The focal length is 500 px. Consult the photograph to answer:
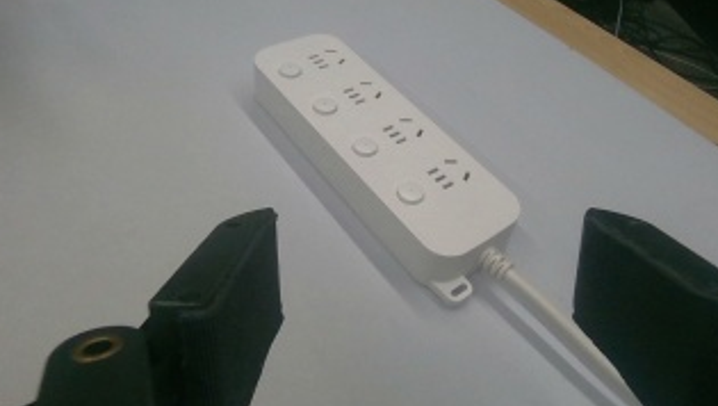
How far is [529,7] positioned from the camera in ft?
1.682

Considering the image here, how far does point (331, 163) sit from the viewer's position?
295mm

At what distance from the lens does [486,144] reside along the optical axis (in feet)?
1.144

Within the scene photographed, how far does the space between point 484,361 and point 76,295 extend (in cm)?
20.5

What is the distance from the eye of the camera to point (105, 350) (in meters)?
0.066

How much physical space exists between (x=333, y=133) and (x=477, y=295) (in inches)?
4.89

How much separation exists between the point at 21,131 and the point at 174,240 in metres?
0.135

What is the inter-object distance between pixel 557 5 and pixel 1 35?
1.673 ft

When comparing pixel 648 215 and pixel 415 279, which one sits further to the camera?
pixel 648 215

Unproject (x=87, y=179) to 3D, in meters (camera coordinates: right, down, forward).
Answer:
(-0.159, -0.014, 0.295)

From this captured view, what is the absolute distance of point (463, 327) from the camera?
0.256 meters

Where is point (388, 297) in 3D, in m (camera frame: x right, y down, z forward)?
(0.016, 0.050, 0.263)

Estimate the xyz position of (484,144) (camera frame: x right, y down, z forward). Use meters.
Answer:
(0.089, -0.041, 0.349)

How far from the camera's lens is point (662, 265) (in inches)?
2.98

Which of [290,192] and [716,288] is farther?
[290,192]

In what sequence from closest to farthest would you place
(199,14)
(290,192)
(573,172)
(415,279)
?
(415,279) < (290,192) < (573,172) < (199,14)

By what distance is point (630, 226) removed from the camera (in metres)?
0.088

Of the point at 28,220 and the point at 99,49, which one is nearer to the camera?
the point at 28,220

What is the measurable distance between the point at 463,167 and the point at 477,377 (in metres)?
0.116

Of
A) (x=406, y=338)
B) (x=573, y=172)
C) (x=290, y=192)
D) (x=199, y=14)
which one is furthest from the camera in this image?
(x=199, y=14)

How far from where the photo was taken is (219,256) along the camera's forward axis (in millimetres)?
81

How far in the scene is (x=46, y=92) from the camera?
0.340 metres

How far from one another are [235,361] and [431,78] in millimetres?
350
